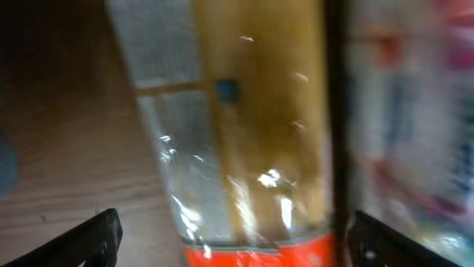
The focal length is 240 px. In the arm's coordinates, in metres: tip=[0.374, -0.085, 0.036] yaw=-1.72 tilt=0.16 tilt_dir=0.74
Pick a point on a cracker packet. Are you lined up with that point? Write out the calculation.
Cracker packet: pixel (252, 141)
Spot straight below the gripper: (239, 197)
Gap right in the picture ≈ 0.005 m
Gap up in the picture ≈ 0.028 m
Picture right, in the arm's axes = (cos(yaw), sin(yaw)) = (cos(-1.72), sin(-1.72)) = (-0.149, -0.989)
Picture up, in the arm's axes = (-sin(yaw), cos(yaw)) = (0.989, -0.149)
Move = gap right * picture right + gap up * picture up = 0.005 * (-0.149, -0.989) + 0.028 * (0.989, -0.149) = (0.027, -0.009) m
Target = tip + move = (0.374, -0.085) + (0.027, -0.009) = (0.401, -0.094) m
Distance to move = sqrt(0.027^2 + (-0.009)^2) = 0.028 m
Lined up (within 0.02 m)? 0.028 >= 0.02, so no
